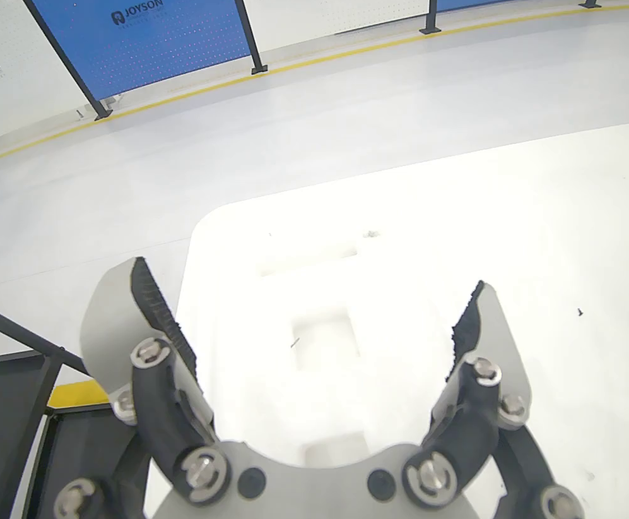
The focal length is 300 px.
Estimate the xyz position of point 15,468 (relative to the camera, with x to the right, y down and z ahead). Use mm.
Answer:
(-438, 304, 392)

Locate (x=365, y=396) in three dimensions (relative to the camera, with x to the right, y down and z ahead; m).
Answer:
(0.033, 0.087, 0.189)

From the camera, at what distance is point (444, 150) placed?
136.6 cm

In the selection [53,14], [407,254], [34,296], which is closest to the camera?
[407,254]

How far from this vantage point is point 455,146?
137.4 centimetres

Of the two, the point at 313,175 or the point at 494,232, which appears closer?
the point at 494,232

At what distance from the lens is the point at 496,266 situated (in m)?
0.277

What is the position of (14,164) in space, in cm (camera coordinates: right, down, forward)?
(-227.7, -72.4, 218.5)

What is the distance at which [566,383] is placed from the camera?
20.5 centimetres

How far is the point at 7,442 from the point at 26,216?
5.857 feet

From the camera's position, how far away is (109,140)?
2077 mm

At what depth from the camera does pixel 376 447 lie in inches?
6.66

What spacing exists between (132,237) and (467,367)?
155.3cm

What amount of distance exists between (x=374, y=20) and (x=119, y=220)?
226.8cm

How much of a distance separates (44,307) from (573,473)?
1.591 metres

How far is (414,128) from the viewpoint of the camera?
1512mm

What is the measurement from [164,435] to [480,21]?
326.7 cm

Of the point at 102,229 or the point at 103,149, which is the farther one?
the point at 103,149

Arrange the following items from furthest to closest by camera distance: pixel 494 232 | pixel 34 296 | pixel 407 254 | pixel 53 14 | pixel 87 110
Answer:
pixel 87 110
pixel 53 14
pixel 34 296
pixel 494 232
pixel 407 254

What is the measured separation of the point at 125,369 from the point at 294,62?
2.738 m

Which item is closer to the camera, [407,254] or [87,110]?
[407,254]

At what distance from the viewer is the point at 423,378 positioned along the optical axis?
0.188 m

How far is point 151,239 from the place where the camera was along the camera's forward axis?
132.9 cm
